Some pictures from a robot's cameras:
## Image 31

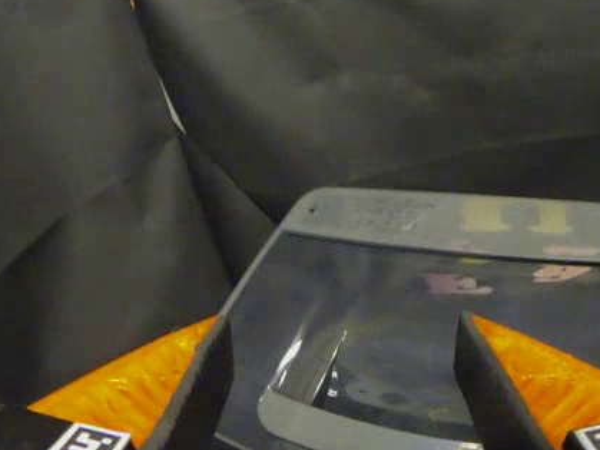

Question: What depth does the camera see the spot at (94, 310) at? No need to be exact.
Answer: 0.73 metres

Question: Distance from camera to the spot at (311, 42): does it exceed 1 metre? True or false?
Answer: false

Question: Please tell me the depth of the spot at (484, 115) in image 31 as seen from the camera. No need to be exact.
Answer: 0.77 metres

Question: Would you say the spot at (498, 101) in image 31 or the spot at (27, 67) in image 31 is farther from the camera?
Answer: the spot at (498, 101) in image 31

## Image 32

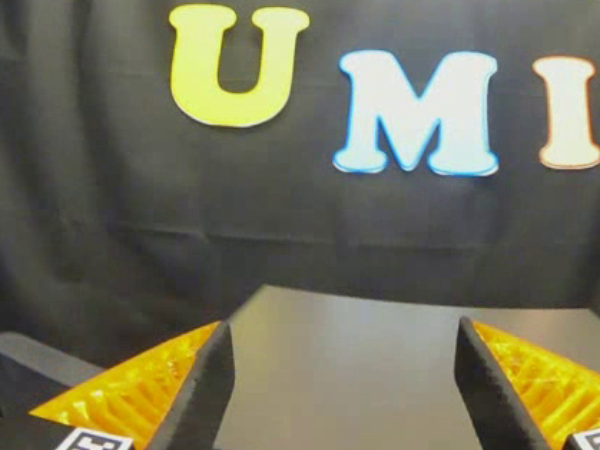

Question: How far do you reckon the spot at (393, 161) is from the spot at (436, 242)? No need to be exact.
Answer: 0.23 metres

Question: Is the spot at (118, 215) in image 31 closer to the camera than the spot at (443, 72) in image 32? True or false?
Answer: true

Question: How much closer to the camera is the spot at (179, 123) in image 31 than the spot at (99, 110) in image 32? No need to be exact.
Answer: 0.16 metres

